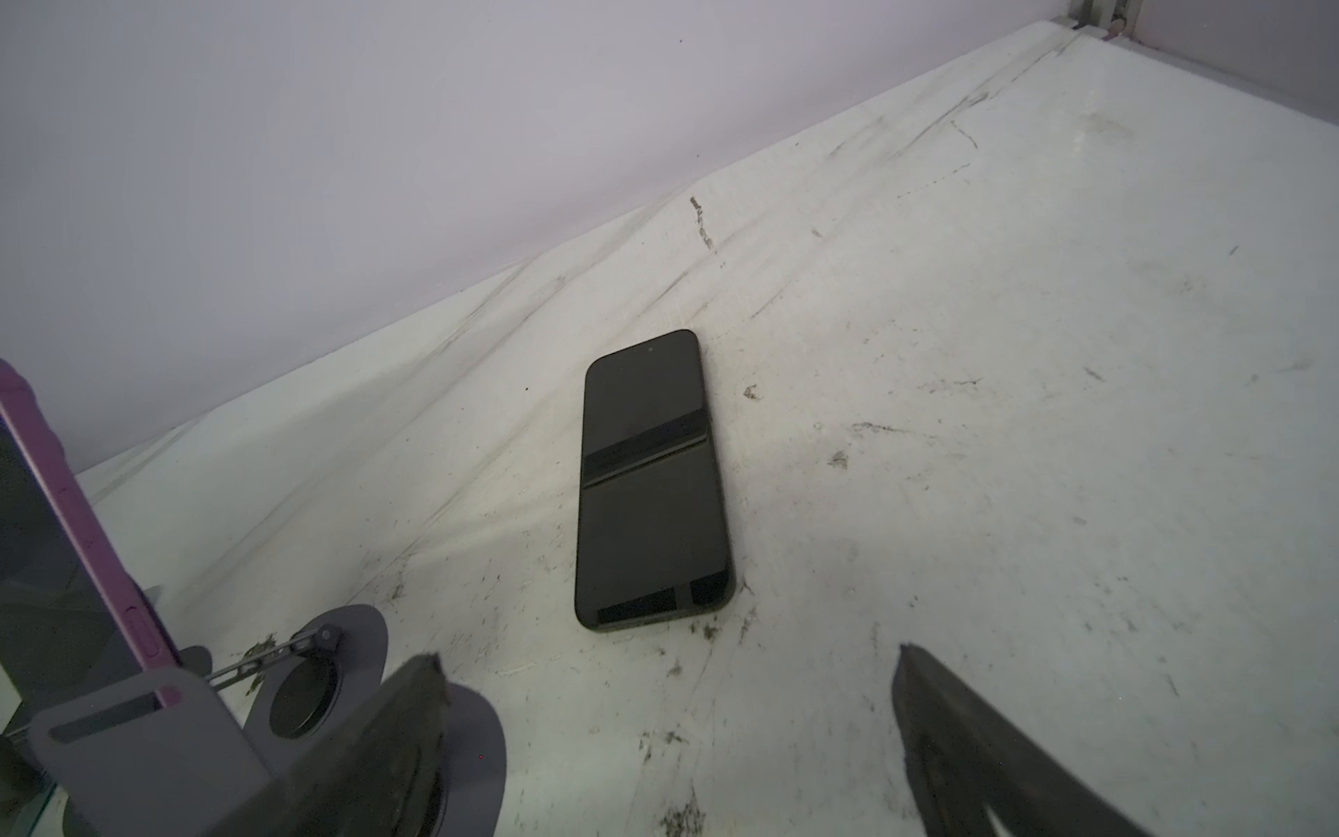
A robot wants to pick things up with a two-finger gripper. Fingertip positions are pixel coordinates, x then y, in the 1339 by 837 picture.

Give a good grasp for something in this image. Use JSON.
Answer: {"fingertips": [[243, 723], [345, 655]]}

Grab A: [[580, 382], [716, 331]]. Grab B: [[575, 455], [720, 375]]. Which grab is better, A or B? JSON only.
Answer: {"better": "B", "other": "slips"}

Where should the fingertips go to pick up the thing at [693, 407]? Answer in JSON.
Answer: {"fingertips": [[569, 483], [734, 437]]}

